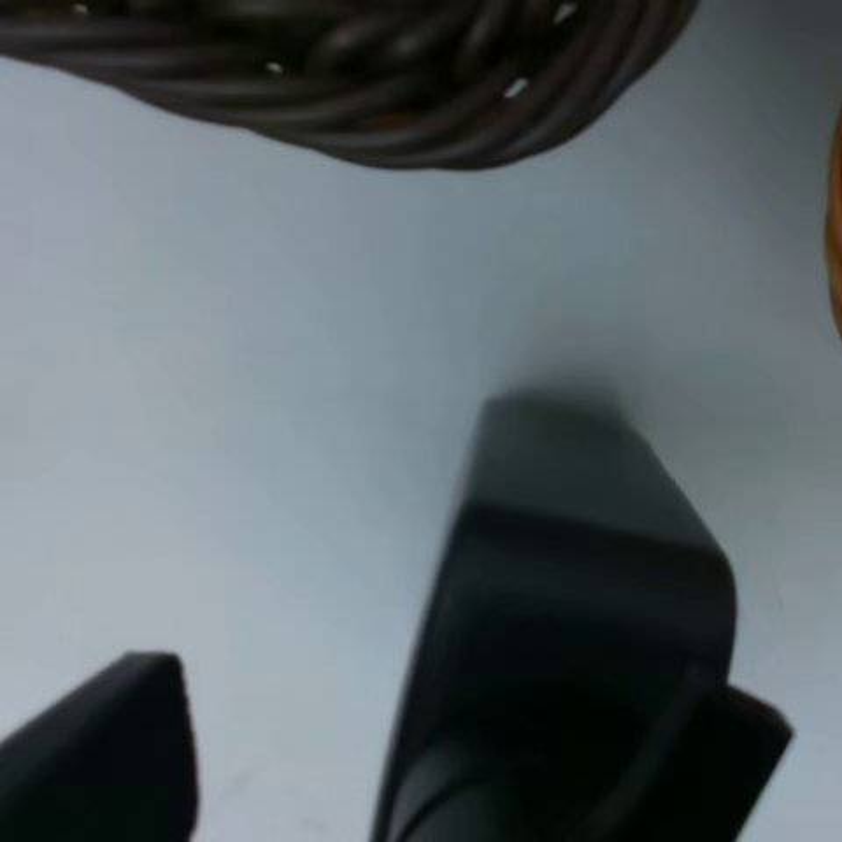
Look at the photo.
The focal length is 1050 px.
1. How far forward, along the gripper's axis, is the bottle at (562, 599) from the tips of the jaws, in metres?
0.005
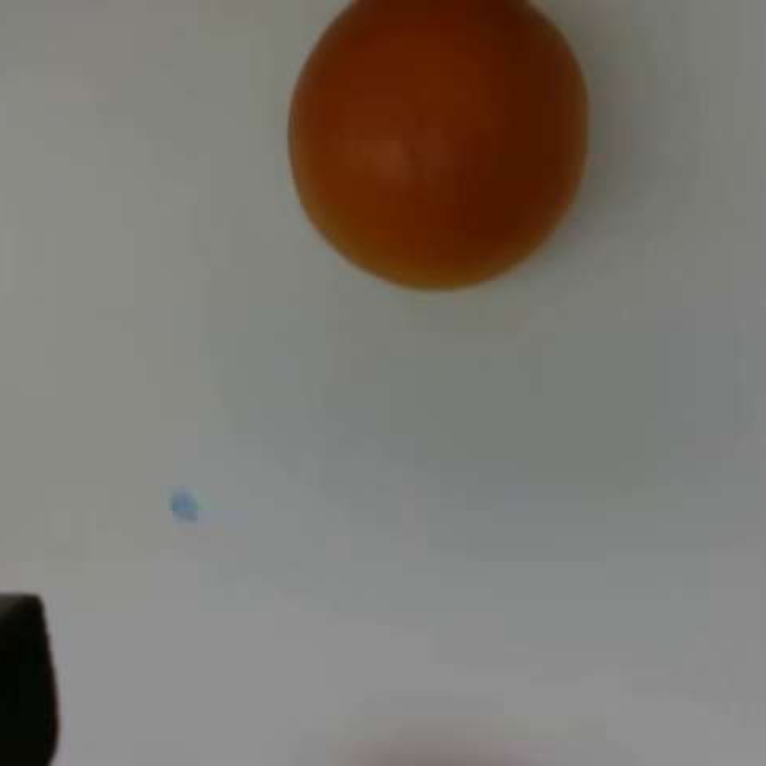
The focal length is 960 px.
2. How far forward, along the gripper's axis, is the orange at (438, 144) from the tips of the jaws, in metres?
0.100
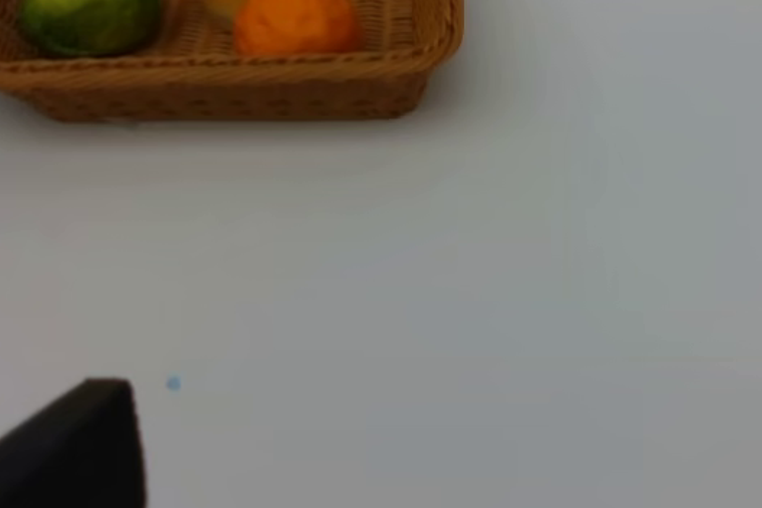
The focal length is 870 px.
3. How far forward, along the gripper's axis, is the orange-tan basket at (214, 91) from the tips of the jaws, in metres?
0.390
